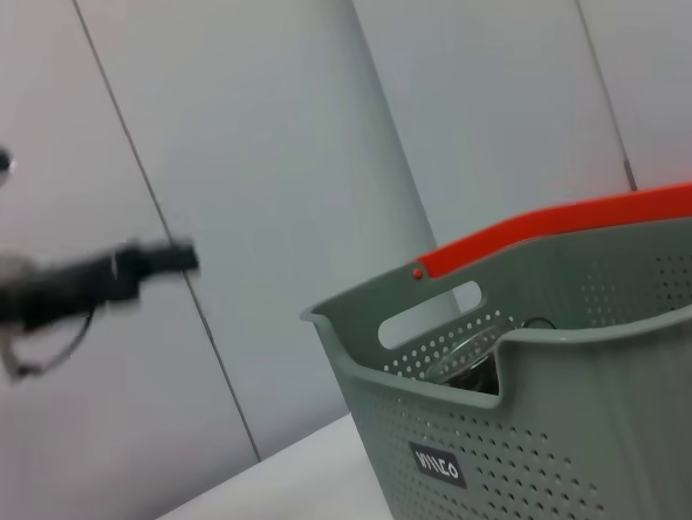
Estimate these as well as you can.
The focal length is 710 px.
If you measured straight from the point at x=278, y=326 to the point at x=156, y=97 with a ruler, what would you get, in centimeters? ~31.3 cm
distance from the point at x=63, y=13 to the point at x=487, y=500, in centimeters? ~70.5 cm
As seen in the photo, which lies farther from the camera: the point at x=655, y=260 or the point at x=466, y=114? The point at x=466, y=114
